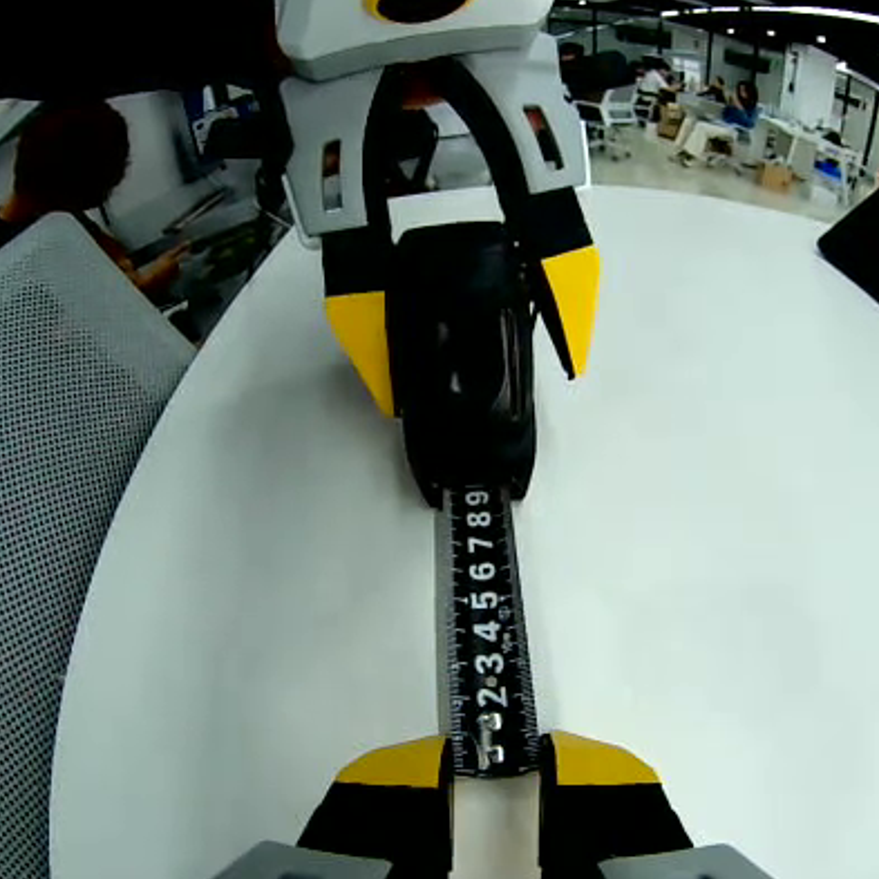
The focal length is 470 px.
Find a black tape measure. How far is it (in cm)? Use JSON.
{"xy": [488, 667], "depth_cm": 12.4}
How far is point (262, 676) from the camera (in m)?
0.14
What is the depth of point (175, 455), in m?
0.21
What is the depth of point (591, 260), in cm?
14.8
